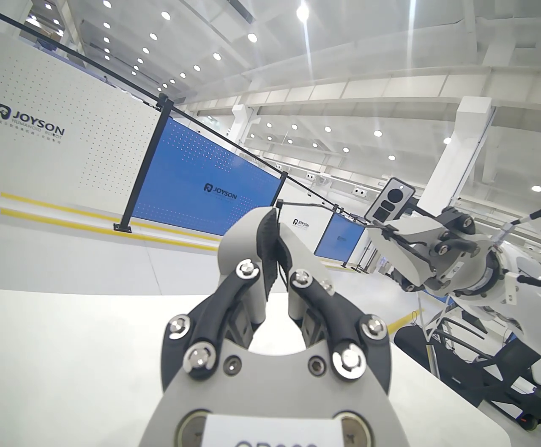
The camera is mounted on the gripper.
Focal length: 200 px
### Work out how far the point at (71, 145) is from the camera's viewpoint. Use m.
1.3 m.

### Work out how far the point at (225, 210) is from the point at (71, 145). Use m.
1.4 m.

### Find which of the point at (217, 85) and the point at (243, 256) lies farther from the camera.
The point at (217, 85).

### Quick one: depth of the point at (71, 221) (m)?
1.4 m.

### How far is the point at (111, 278) from where the picture was taken (m)?
1.2 m.

